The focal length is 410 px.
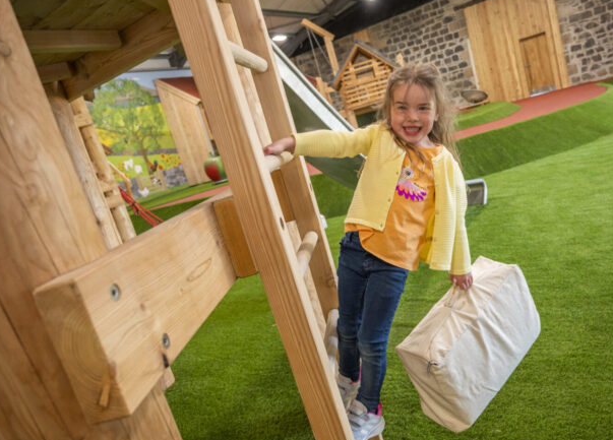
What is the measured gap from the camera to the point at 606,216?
9.11 ft

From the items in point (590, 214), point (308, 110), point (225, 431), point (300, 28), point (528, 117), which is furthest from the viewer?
point (300, 28)

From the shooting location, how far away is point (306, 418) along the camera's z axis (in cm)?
168

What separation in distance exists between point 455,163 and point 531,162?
428 cm

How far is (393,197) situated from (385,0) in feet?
40.5

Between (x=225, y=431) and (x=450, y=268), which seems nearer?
(x=450, y=268)

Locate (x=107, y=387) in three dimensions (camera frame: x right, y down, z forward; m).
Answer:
(-0.22, 0.19, 0.45)

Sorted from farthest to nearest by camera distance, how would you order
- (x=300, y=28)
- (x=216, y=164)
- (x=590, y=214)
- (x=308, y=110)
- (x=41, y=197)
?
(x=300, y=28) → (x=216, y=164) → (x=590, y=214) → (x=308, y=110) → (x=41, y=197)

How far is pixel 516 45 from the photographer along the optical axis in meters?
10.7

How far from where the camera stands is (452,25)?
37.3 feet

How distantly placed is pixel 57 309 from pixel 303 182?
0.97 m

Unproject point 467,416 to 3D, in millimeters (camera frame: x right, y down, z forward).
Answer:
(502, 613, 1250)

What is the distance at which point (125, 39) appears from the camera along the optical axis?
173cm

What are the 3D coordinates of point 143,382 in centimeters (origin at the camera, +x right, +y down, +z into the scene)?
(-20, 20, 50)

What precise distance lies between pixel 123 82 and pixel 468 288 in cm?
1161

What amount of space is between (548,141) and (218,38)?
18.9 ft

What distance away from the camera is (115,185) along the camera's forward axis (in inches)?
130

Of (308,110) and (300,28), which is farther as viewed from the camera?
(300,28)

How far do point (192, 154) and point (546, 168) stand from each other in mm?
9611

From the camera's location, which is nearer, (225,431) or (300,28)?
(225,431)

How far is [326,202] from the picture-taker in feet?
17.2

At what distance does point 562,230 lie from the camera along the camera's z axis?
282 centimetres

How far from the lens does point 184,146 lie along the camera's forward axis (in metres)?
11.8
